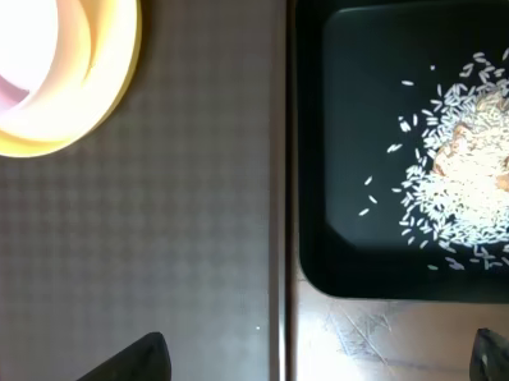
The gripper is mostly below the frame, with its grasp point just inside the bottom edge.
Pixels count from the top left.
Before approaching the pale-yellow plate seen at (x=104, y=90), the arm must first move 14.8 centimetres left and 3.1 centimetres up.
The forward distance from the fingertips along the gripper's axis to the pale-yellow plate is 22.8 centimetres.
